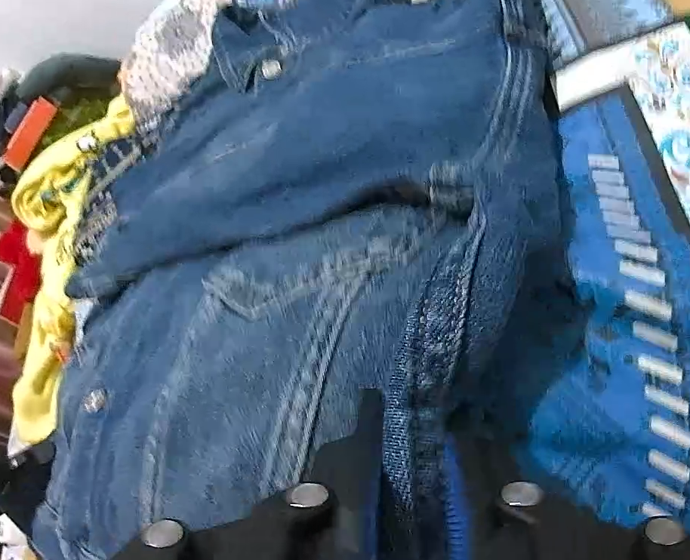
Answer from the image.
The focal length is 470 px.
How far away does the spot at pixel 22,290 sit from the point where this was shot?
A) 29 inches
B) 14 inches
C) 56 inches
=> A)
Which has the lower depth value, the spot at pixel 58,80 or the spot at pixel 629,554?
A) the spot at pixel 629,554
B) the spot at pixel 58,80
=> A)
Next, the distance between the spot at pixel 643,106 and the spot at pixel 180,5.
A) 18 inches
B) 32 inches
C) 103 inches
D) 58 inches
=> B)
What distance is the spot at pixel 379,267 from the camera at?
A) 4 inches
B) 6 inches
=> B)
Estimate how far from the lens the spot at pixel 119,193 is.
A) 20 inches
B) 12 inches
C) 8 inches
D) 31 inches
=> A)
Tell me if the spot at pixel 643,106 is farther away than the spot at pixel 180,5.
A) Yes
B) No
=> B)
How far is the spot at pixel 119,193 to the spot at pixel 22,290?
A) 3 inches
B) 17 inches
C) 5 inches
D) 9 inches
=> B)
